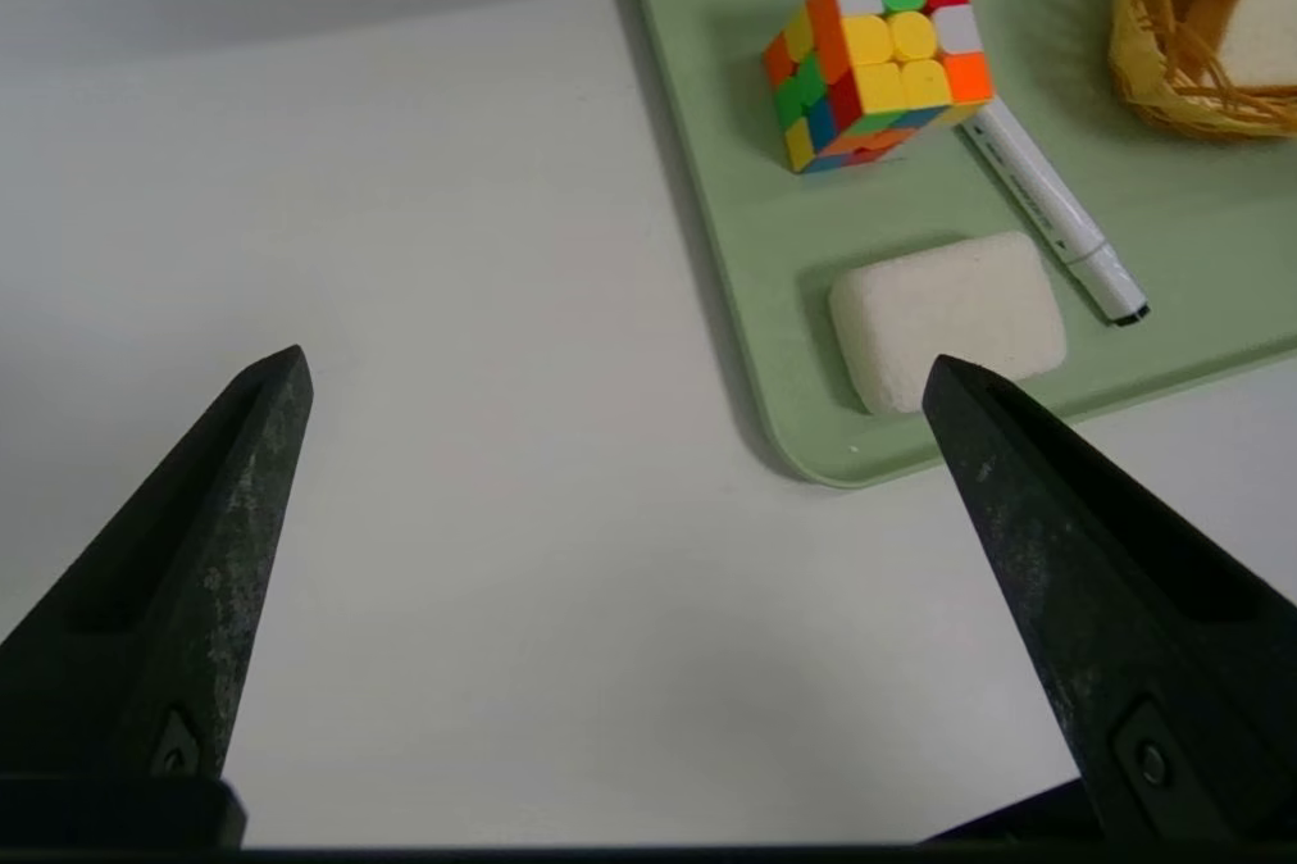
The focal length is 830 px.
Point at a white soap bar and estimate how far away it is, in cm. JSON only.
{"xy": [955, 301], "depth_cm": 31.8}
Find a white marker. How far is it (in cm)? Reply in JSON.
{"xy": [995, 131], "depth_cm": 34.7}
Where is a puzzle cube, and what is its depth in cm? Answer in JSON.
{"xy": [875, 60], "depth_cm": 29.2}
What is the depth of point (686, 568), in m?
0.318
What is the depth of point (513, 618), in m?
0.304
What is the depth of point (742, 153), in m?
0.339
